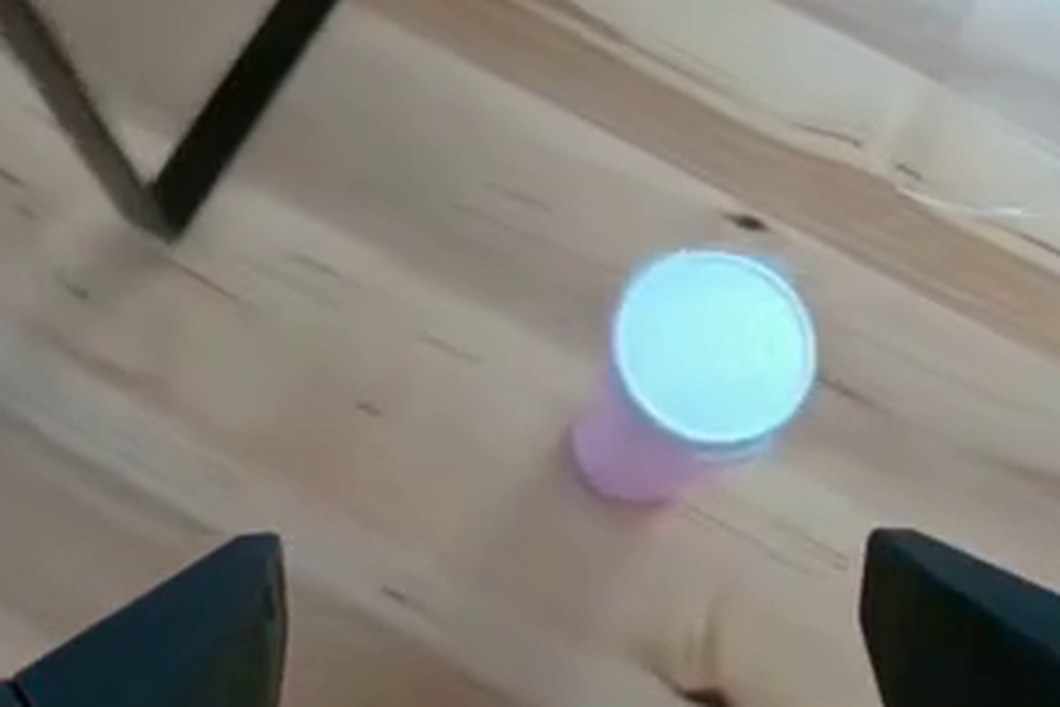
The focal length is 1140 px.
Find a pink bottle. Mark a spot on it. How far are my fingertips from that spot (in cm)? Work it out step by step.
Where the fingertips would meet: at (588, 578), depth ≈ 10.9 cm
Pink bottle: at (715, 348), depth ≈ 14.8 cm
Forward = object depth − fingertip depth = 14.8 − 10.9 = 3.9 cm
Right of the fingertips ≈ 2.0 cm
Down from the fingertips ≈ -2.3 cm
Distance = √(forward² + right² + down²) = √(3.9² + 2.0² + (-2.3)²) = 4.9 cm
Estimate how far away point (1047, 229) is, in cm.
22.9
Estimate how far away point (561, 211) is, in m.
0.22
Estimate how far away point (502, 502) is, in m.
0.21
